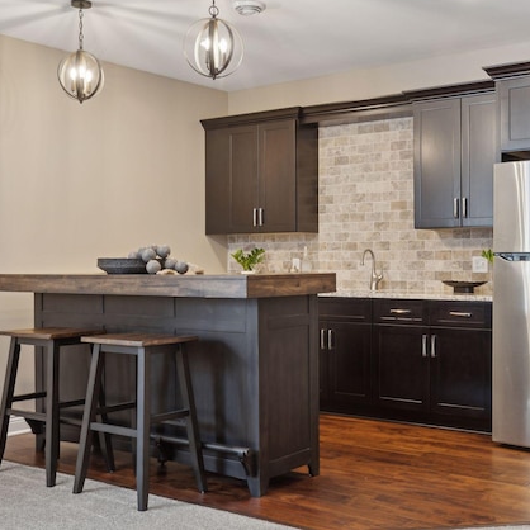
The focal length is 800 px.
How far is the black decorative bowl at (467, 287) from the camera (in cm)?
551.6
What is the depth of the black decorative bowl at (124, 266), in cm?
412.1
